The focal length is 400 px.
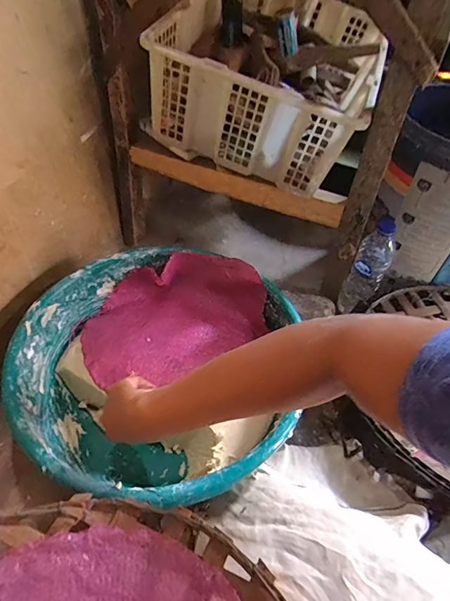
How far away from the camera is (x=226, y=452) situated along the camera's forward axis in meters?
0.583

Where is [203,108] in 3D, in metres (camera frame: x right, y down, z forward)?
(-0.033, -0.300, 0.630)

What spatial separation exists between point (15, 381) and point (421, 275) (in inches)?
30.65

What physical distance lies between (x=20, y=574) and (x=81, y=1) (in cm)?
73.1

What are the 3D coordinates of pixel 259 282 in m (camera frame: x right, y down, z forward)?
(0.059, -0.031, 0.694)

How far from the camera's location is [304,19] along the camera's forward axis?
0.814 m

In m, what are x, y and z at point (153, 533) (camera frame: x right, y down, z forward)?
(-0.061, 0.200, 0.346)

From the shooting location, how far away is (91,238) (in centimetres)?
83.0

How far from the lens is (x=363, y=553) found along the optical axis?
436 mm

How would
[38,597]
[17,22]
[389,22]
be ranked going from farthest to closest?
[17,22]
[389,22]
[38,597]

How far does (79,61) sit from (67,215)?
0.823 ft

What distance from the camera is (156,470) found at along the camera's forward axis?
62.8 centimetres

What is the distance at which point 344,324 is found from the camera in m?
0.337

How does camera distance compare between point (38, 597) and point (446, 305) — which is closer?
point (38, 597)

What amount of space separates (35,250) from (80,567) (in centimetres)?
50.3

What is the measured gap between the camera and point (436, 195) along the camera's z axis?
710 mm

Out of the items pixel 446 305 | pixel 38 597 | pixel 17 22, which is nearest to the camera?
pixel 38 597

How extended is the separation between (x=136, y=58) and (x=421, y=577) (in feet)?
2.637

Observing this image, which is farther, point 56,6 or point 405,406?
point 56,6

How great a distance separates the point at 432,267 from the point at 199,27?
64.6 centimetres

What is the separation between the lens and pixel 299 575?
420 mm

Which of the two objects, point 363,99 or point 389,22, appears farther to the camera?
point 363,99

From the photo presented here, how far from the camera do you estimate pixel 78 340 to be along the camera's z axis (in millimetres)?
692
